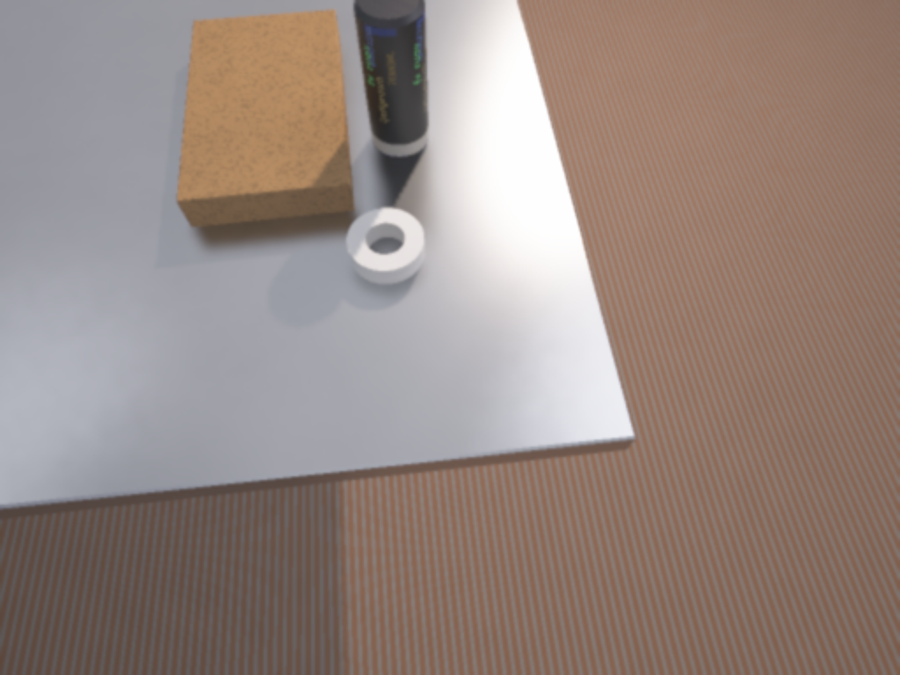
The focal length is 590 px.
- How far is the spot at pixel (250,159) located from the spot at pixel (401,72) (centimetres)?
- 14 cm
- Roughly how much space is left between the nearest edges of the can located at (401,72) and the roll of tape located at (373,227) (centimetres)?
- 7 cm
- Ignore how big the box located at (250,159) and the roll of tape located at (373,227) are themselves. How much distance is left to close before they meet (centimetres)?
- 2 cm
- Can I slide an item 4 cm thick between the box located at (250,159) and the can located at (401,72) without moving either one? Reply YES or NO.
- NO
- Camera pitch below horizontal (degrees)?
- 62 deg
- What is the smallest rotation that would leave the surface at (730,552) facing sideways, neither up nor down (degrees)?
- 90 deg
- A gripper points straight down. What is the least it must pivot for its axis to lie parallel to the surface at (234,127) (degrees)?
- 90 deg
